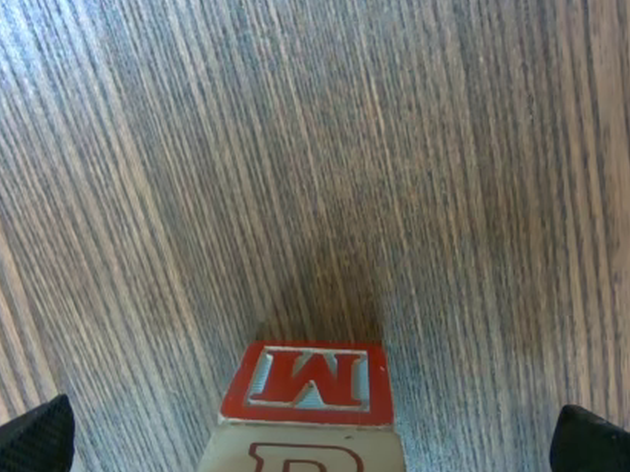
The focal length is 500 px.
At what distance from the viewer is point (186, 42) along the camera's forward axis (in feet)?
0.317

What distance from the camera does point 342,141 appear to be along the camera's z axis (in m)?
0.100

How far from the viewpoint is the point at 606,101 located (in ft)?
0.314

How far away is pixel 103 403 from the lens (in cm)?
12.0

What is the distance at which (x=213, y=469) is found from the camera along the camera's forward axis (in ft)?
0.241

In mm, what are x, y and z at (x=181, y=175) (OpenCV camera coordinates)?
(-28, -13, 104)

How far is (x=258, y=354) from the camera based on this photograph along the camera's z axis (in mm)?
104

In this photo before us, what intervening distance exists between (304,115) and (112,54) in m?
0.040

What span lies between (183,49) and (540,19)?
0.221 ft

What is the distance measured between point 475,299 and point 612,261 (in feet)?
0.095

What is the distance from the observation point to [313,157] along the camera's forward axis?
101mm

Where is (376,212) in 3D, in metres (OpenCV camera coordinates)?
(0.013, -0.005, 0.103)

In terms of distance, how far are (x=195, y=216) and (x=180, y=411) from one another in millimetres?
49

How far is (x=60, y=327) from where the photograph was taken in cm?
11.5

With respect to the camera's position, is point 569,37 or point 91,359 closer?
point 569,37

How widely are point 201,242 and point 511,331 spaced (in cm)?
7.0

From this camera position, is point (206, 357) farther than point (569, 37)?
Yes

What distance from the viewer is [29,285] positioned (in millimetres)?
112

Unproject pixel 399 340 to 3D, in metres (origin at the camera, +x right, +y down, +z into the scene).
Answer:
(0.019, 0.023, 0.111)

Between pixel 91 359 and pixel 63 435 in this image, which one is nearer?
pixel 63 435

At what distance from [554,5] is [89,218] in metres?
0.101
